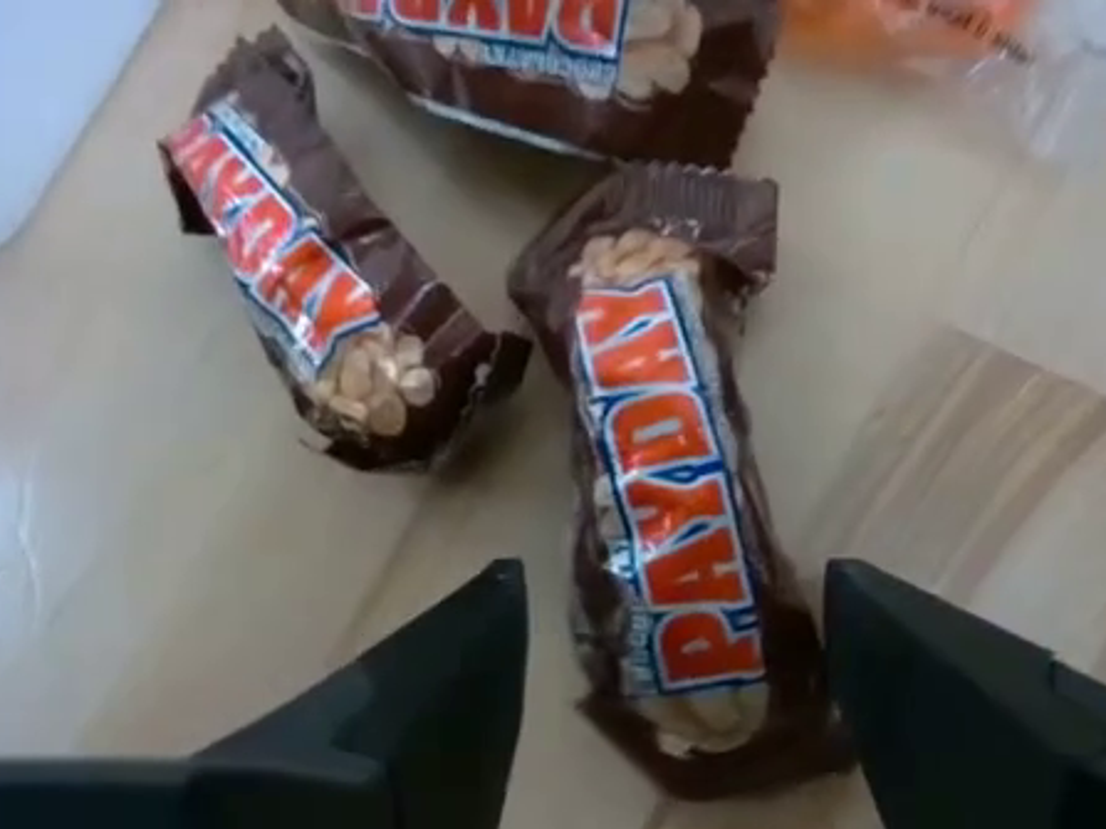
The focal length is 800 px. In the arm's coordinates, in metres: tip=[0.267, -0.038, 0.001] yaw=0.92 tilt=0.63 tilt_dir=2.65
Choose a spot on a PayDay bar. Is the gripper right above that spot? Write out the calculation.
PayDay bar: at (671, 483)
Where the gripper would land: (679, 592)
Error right in the picture ~ 0.000 m
Error up in the picture ~ 0.012 m
Picture right, in the arm's axes = (cos(yaw), sin(yaw)) = (cos(0.92), sin(0.92)) = (0.606, 0.796)
Picture up, in the arm's axes = (-sin(yaw), cos(yaw)) = (-0.796, 0.606)
Move = error right * picture right + error up * picture up = 0.000 * (0.606, 0.796) + 0.012 * (-0.796, 0.606) = (-0.010, 0.007) m
Target = tip + move = (0.267, -0.038) + (-0.010, 0.007) = (0.257, -0.031) m
Length of the move = sqrt((-0.010)**2 + 0.007**2) = 0.012 m
Lined up (within 0.02 m)? 0.012 < 0.02, so yes
